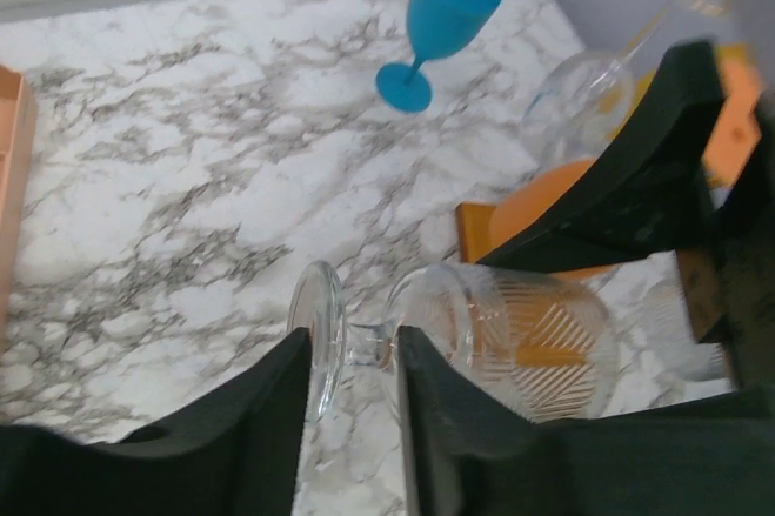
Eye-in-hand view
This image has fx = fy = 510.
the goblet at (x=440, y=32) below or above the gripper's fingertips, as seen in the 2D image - above
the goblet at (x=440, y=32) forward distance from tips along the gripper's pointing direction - 17 in
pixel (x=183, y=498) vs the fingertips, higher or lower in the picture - lower
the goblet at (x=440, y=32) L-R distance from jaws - 3 in right
